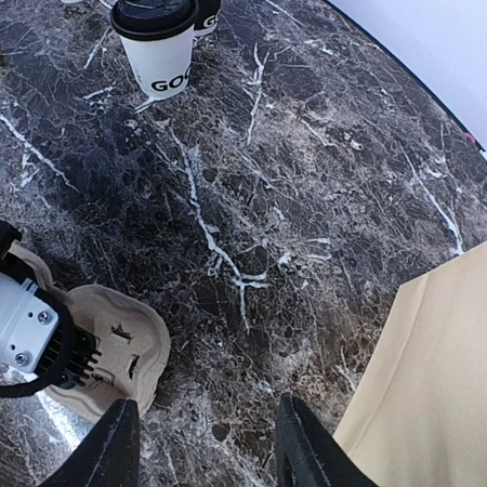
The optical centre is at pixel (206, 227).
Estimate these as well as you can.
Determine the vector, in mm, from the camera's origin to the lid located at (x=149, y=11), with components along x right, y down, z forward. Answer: (-53, -204, 307)
